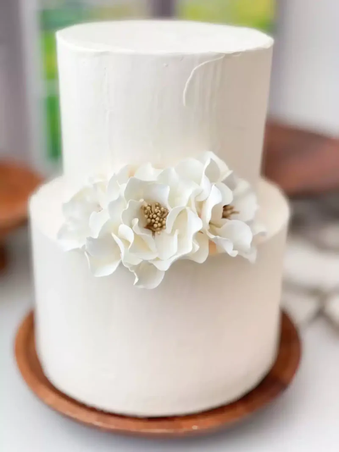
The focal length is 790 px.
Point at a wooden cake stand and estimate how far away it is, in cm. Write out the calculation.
Position in the image: (171, 422)
Edges: (33, 391), (289, 384)
Span in pixels = √((289 − 33)² + (391 − 384)²) = 256 px
Real span ≈ 20.9 cm
Distance = focal length × real span / span in pixels = 790 × 20.9 / 256 = 64.5 cm
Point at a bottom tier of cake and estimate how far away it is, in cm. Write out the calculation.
Position in the image: (158, 323)
Edges: (35, 321), (278, 323)
Span in pixels = √((278 − 35)² + (323 − 321)²) = 243 px
Real span ≈ 19.0 cm
Distance = focal length × real span / span in pixels = 790 × 19.0 / 243 = 61.8 cm
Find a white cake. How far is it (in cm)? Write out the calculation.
Position in the image: (192, 300)
Edges: (151, 414), (165, 23)
Span in pixels = √((165 − 151)² + (414 − 23)²) = 391 px
Real span ≈ 29.8 cm
Distance = focal length × real span / span in pixels = 790 × 29.8 / 391 = 60.2 cm
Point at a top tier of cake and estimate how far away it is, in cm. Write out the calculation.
Position in the image: (162, 95)
Edges: (60, 98), (266, 91)
Span in pixels = √((266 − 60)² + (98 − 91)²) = 206 px
Real span ≈ 15.2 cm
Distance = focal length × real span / span in pixels = 790 × 15.2 / 206 = 58.3 cm
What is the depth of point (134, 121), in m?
0.579
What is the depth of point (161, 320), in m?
0.603
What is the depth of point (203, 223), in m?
0.563
